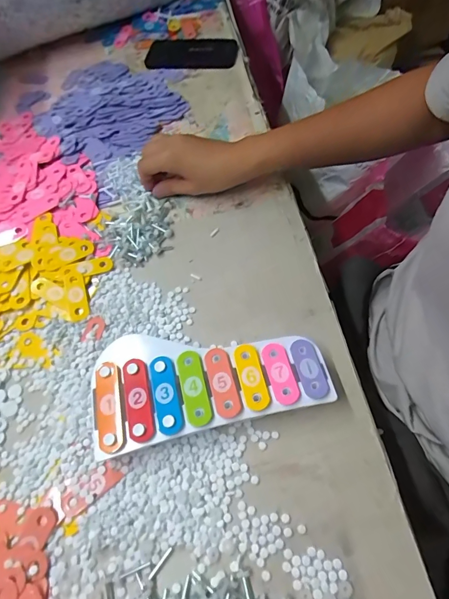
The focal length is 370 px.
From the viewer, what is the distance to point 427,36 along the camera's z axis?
124.8cm

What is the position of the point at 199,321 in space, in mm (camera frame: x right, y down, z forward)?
(-28, 25, 423)

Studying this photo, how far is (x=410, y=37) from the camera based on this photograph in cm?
123.9

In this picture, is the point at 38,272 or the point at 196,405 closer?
the point at 196,405

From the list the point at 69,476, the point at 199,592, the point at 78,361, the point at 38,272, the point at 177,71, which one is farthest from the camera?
the point at 177,71

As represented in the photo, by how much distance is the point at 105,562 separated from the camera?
1.056ft

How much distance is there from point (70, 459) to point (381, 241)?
556 mm

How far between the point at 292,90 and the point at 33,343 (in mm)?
748

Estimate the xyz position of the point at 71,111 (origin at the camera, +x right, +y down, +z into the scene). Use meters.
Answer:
(-0.256, -0.316, 0.623)

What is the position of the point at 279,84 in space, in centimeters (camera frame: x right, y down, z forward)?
(16.6, -64.8, 111.6)

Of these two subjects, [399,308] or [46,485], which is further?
[399,308]

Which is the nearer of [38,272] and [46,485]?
[46,485]

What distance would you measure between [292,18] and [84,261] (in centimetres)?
97.2

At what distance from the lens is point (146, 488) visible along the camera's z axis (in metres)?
0.35

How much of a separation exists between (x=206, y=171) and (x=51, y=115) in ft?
1.21

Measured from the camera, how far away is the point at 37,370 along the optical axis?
41.2 centimetres

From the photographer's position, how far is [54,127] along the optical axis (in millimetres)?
615

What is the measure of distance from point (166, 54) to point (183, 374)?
2.145 feet

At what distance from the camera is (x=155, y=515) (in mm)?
332

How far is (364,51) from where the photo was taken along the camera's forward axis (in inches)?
42.60

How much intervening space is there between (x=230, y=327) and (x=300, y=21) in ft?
3.34

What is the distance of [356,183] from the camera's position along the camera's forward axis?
73.1 centimetres

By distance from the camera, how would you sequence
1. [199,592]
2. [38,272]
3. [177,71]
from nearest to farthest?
[199,592] → [38,272] → [177,71]
